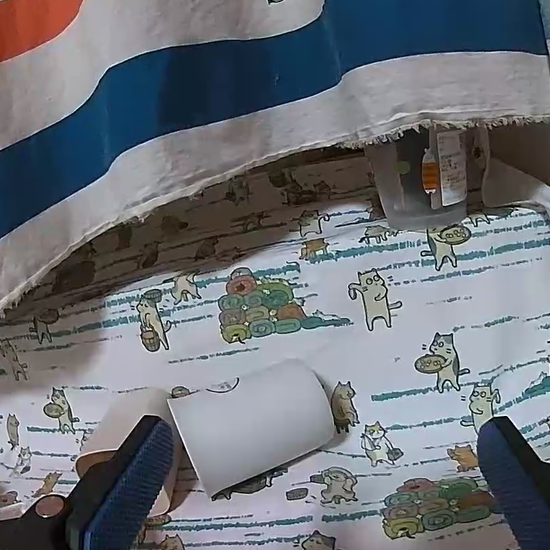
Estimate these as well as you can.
Give me the direct distance from the striped cloth at column 192, row 52 to the grey cup at column 257, row 430. [mm] Number only.
280
How broad is the grey cup at column 257, row 430? [mm] Number only.
74
